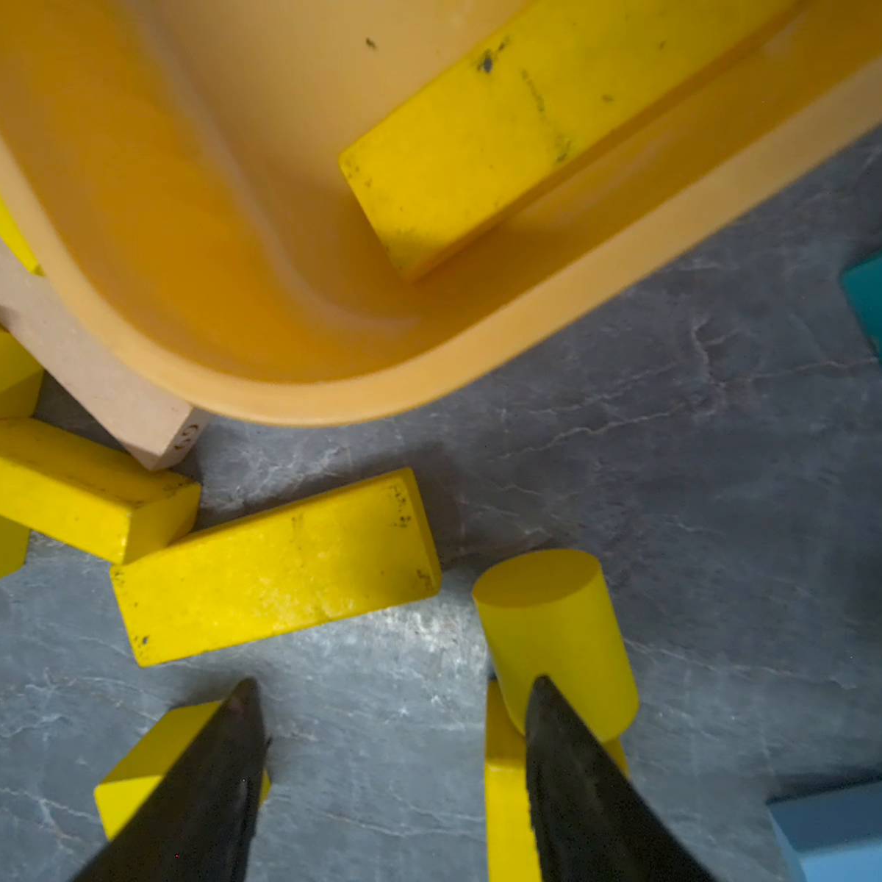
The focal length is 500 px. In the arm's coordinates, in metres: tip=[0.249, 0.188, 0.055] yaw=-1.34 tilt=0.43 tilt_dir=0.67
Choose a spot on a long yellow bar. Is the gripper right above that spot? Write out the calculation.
Long yellow bar: pixel (64, 485)
Spot straight below the gripper: (421, 612)
Offset right in the image ≈ -0.085 m
Offset up in the image ≈ 0.035 m
Image right, in the arm's axes = (cos(yaw), sin(yaw)) = (cos(-1.34), sin(-1.34)) = (0.229, -0.973)
Image up, in the arm's axes = (-sin(yaw), cos(yaw)) = (0.973, 0.229)
Move = offset right × image right + offset up × image up = -0.085 × (0.229, -0.973) + 0.035 × (0.973, 0.229) = (0.015, 0.091) m
New position = tip + move = (0.249, 0.188) + (0.015, 0.091) = (0.264, 0.279) m
Distance to move = √(0.015² + 0.091²) = 0.092 m
Lined up (within 0.02 m)? 0.092 ≥ 0.02, so no
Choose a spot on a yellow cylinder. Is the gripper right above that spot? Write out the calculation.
Yellow cylinder: pixel (544, 598)
Spot straight below the gripper: (421, 612)
Offset right in the image ≈ 0.030 m
Offset up in the image ≈ 0.017 m
Image right, in the arm's axes = (cos(yaw), sin(yaw)) = (cos(-1.34), sin(-1.34)) = (0.229, -0.973)
Image up, in the arm's axes = (-sin(yaw), cos(yaw)) = (0.973, 0.229)
Move = offset right × image right + offset up × image up = 0.030 × (0.229, -0.973) + 0.017 × (0.973, 0.229) = (0.023, -0.025) m
New position = tip + move = (0.249, 0.188) + (0.023, -0.025) = (0.272, 0.163) m
Distance to move = √(0.023² + (-0.025)²) = 0.034 m
Lined up (within 0.02 m)? 0.034 ≥ 0.02, so no
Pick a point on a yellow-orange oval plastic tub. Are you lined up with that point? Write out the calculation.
Yellow-orange oval plastic tub: pixel (157, 123)
Spot straight below the gripper: (421, 612)
Offset right in the image ≈ -0.065 m
Offset up in the image ≈ 0.119 m
Image right, in the arm's axes = (cos(yaw), sin(yaw)) = (cos(-1.34), sin(-1.34)) = (0.229, -0.973)
Image up, in the arm's axes = (-sin(yaw), cos(yaw)) = (0.973, 0.229)
Move = offset right × image right + offset up × image up = -0.065 × (0.229, -0.973) + 0.119 × (0.973, 0.229) = (0.101, 0.090) m
New position = tip + move = (0.249, 0.188) + (0.101, 0.090) = (0.350, 0.278) m
Distance to move = √(0.101² + 0.090²) = 0.135 m
Lined up (within 0.02 m)? 0.135 ≥ 0.02, so no
